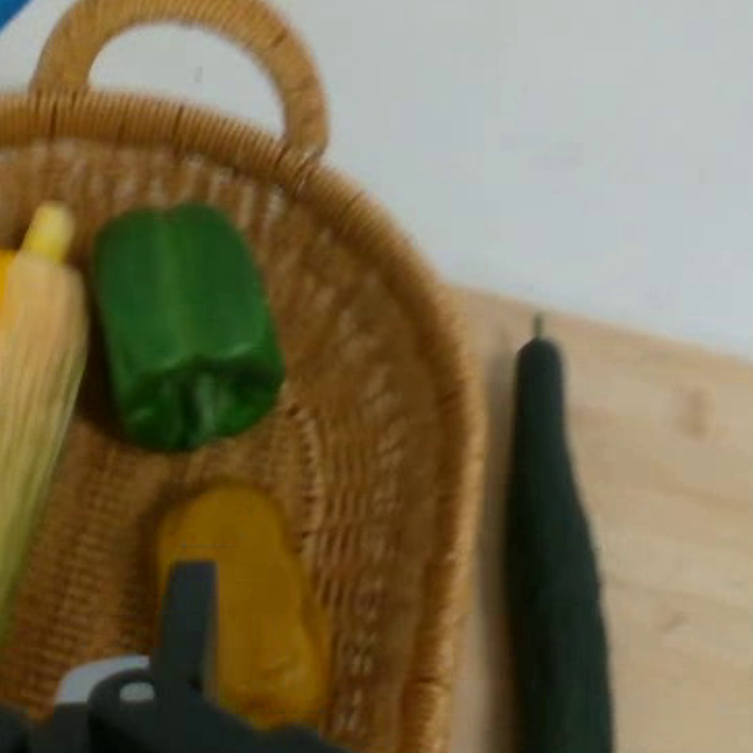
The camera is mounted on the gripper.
The span of the green pepper located at (195, 365) from edge to edge is 5.7 centimeters.
Tip to tip, the green pepper located at (195, 365) measures about 8.8 centimeters.
